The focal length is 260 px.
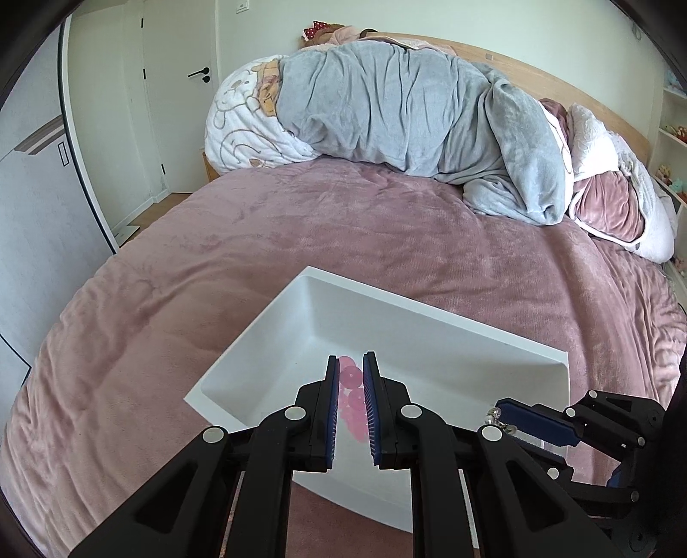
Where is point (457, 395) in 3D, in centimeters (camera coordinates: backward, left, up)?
(-26.6, -12.7, -11.3)

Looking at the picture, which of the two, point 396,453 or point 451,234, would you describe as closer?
point 396,453

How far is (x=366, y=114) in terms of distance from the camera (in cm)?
56.9

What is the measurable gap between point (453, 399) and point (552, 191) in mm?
528

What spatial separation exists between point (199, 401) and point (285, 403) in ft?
0.386

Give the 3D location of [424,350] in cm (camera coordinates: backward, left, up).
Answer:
(-25.6, -8.0, -5.5)

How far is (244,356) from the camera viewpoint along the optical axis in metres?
0.222

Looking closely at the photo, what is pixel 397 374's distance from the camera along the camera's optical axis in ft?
0.956

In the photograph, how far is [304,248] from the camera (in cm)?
44.1

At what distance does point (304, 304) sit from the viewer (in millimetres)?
292

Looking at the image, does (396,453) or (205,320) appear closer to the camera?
(396,453)

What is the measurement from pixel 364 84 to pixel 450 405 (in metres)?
0.742

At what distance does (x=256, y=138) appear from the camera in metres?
0.609

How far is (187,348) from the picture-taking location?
0.288 meters

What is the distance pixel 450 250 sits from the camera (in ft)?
1.457

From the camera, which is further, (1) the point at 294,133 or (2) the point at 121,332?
(1) the point at 294,133

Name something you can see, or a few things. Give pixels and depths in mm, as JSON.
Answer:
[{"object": "mauve bedspread", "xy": [300, 241], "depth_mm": 453}]

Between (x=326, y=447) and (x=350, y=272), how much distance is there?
354 millimetres
